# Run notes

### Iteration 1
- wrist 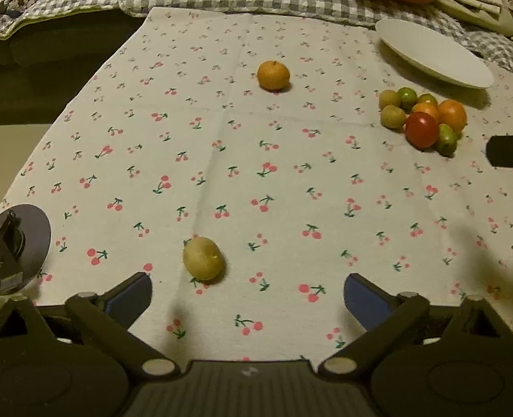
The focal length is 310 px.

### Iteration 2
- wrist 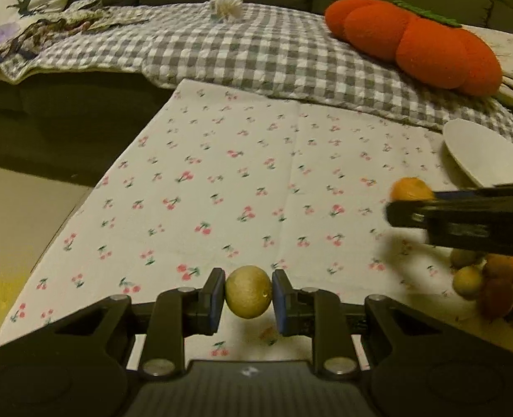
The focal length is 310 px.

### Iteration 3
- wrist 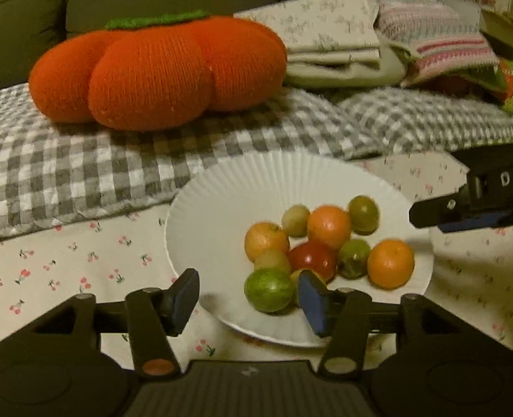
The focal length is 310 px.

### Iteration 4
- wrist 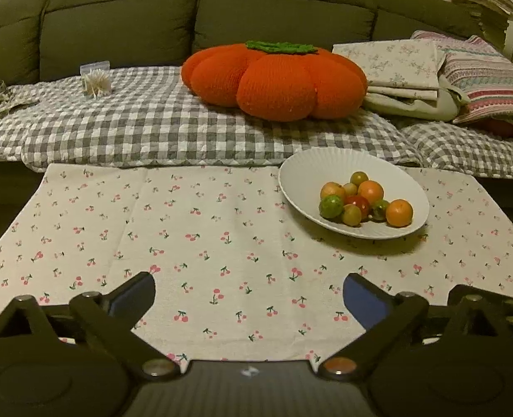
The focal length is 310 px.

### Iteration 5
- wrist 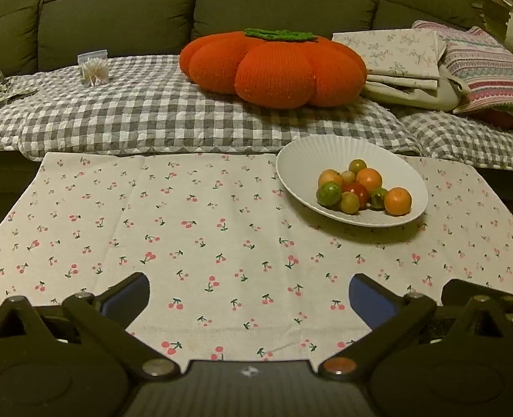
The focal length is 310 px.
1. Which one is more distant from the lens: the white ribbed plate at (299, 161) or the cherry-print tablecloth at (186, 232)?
the white ribbed plate
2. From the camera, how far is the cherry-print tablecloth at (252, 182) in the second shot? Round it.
31 centimetres or so.
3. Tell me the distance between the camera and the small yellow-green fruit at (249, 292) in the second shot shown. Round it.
It's 14 centimetres away.
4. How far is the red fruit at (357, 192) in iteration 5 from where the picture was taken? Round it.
37 centimetres or so.
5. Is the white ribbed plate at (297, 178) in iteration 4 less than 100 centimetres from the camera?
yep
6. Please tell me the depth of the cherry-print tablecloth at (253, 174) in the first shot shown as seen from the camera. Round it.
About 25 centimetres.
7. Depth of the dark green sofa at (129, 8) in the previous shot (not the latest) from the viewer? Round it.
That's 79 centimetres.
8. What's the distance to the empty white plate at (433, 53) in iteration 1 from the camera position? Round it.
The depth is 43 centimetres.
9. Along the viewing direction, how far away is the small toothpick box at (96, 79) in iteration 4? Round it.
About 57 centimetres from the camera.
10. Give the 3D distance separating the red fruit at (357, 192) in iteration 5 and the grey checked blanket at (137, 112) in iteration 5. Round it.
My estimate is 37 centimetres.
